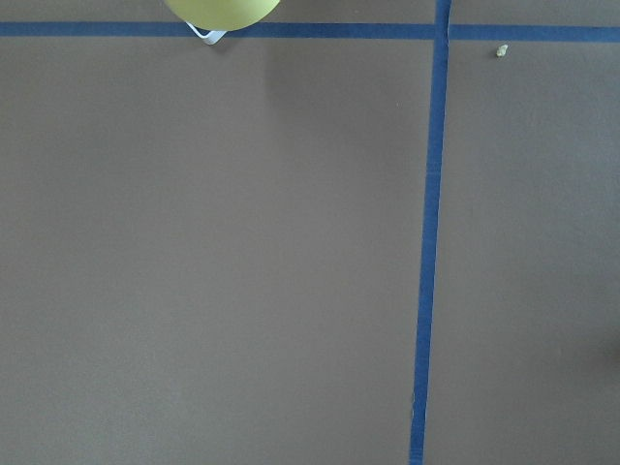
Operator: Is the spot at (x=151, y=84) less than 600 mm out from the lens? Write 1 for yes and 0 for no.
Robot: 1
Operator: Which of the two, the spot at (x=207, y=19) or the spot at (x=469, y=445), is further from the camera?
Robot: the spot at (x=469, y=445)
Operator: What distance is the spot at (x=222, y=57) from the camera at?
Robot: around 308 mm
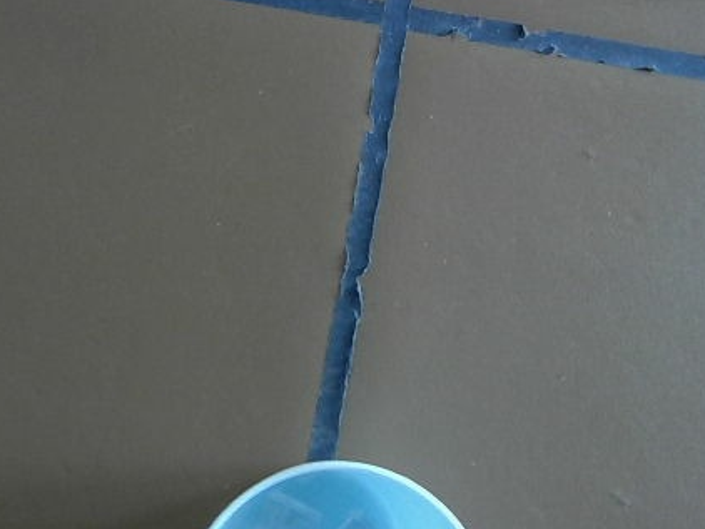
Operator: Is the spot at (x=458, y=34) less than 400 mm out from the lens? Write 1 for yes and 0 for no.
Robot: 1
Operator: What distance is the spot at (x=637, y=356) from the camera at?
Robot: around 287 mm
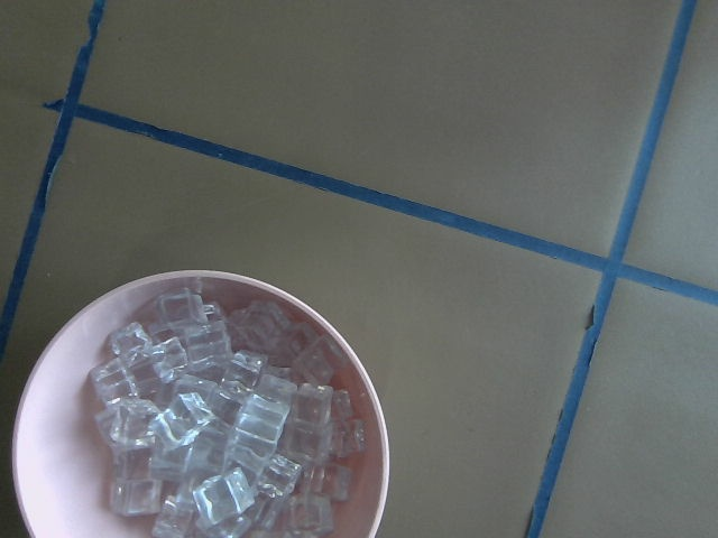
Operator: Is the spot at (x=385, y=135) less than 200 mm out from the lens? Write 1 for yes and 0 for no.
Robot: 0
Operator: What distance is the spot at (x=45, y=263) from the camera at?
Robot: around 376 mm
